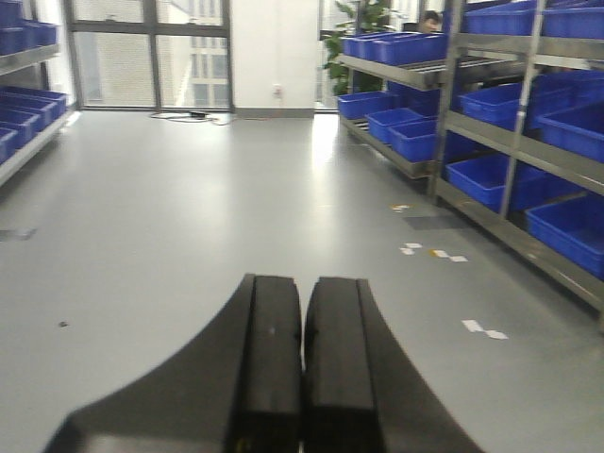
### How far off is the point at column 508, row 417 from whoever took this picture? Report lengths in metres. Roughly is fine. Leave out the unit.
1.2

### How far is the point at column 508, row 417 away from the point at column 41, row 193? Report lengths in metres. Roughly is fine. Leave out the unit.
2.6

### What's the z-distance of the point at column 426, row 58 from the camera? Report lengths in metres. Roughly is fine. Leave out the unit.
3.1

### I'm wondering how far the point at column 92, row 207 is from the point at column 449, row 266. Report lengths in metres. Roughly is fine. Leave out the unit.
1.9

### How far away from the viewer does the point at column 41, row 193 sit? Report lengths in metres. Roughly is fine. Leave out the unit.
2.6

### Which is the more distant of the point at column 50, row 287 and the point at column 449, row 266?
point at column 449, row 266

### Please report the distance between the lens and the point at column 561, row 254. Report lengths in metres. Roughly is fine. Leave out the unit.
1.9

### Distance between the point at column 426, row 58 and the point at column 561, row 254 please
Report lengths in metres. Roughly is fine. Leave out the unit.
1.7

